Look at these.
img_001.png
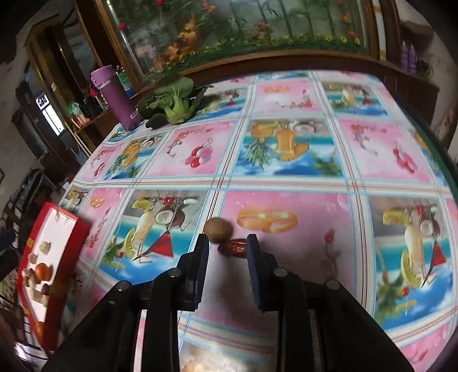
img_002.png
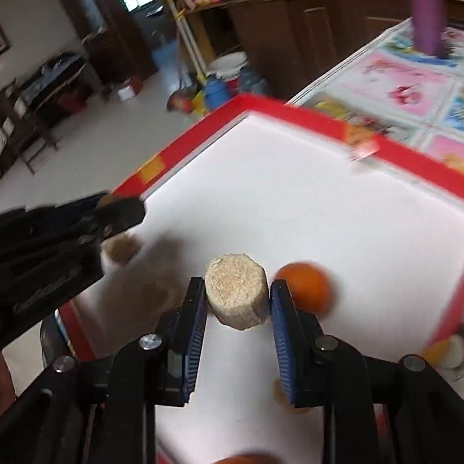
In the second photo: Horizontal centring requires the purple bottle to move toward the left.
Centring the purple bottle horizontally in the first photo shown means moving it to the right.
